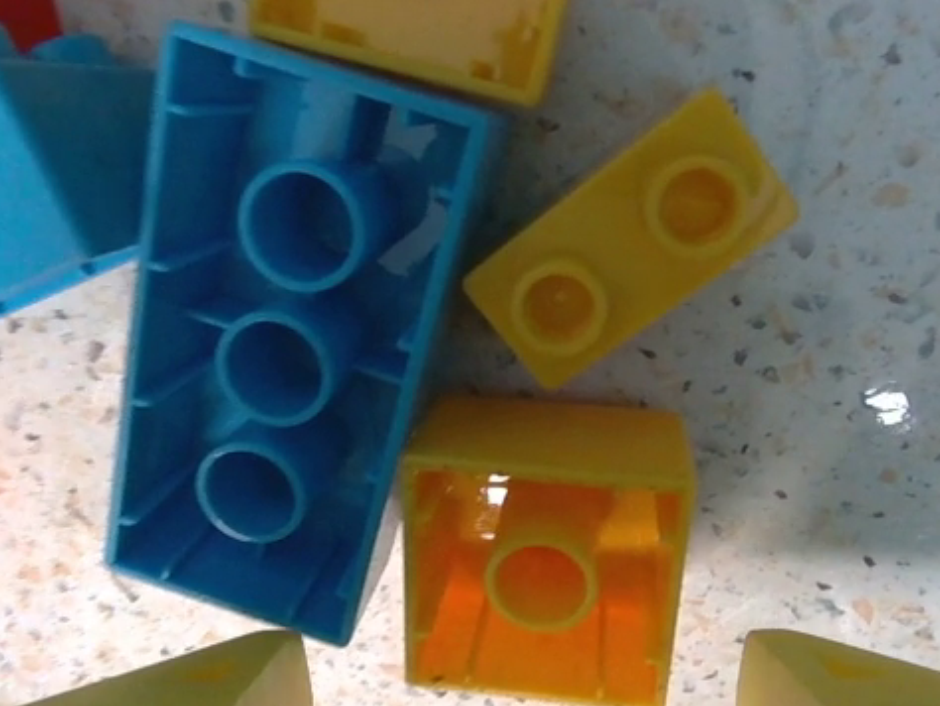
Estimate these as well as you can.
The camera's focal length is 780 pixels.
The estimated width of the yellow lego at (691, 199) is 1.5 centimeters.
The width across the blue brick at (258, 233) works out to 3.2 centimeters.
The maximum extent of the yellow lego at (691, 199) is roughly 3.1 centimeters.
